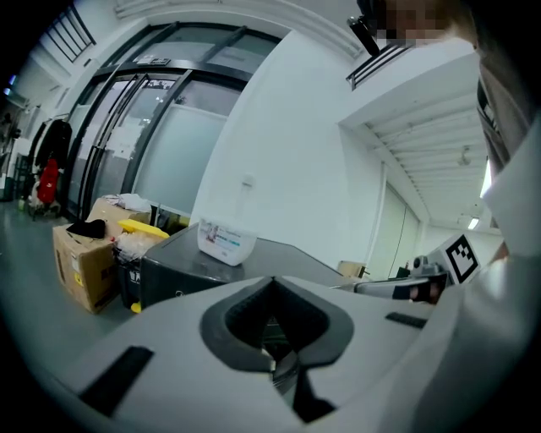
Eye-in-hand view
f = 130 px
Q: How far back is pixel (272, 193) relative to the machine located at (182, 265), as seen by the camera? Report lengths in inches. A rough figure will do.
A: 37
Q: For this image, determine the depth of pixel (286, 145). Report lengths in inches. A rough figure will do.
A: 45
Q: Give me the depth of pixel (338, 165). Report lengths in inches. A rough figure will do.
A: 53
Q: What's the depth of pixel (197, 116) in this frame? Report lengths in inches. A rough figure will do.
A: 46
Q: How far into the scene is pixel (316, 197), counting from the camera? Report lengths in inches. A rough figure will do.
A: 50
Q: Camera-to-pixel (314, 146) range? Report lengths in inches. A rough figure will do.
A: 49
